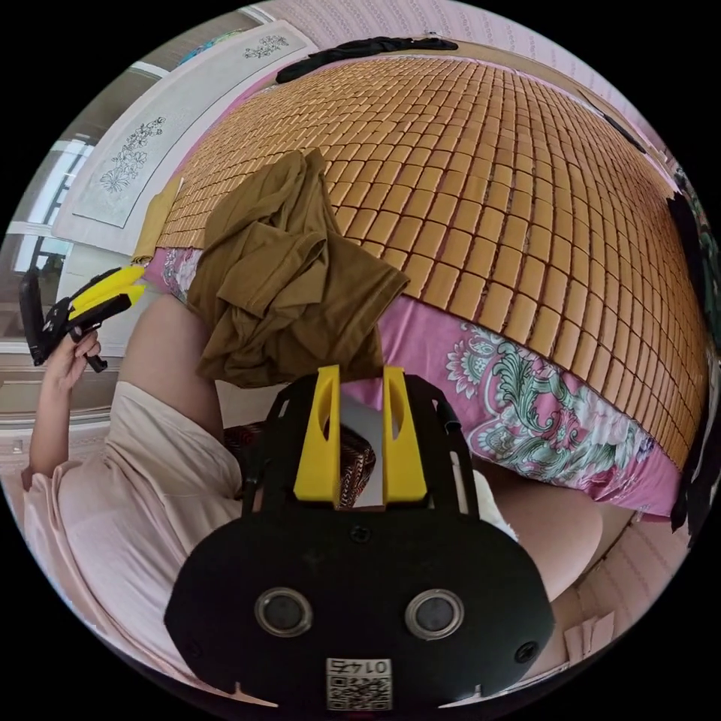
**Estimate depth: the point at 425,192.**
0.163 m

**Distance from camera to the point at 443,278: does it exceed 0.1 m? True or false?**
true

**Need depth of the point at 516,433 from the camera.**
0.150 m

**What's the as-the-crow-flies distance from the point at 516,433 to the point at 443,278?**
0.151 m

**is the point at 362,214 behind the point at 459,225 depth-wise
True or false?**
true

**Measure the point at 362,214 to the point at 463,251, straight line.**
0.110 m

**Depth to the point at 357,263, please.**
0.175 m

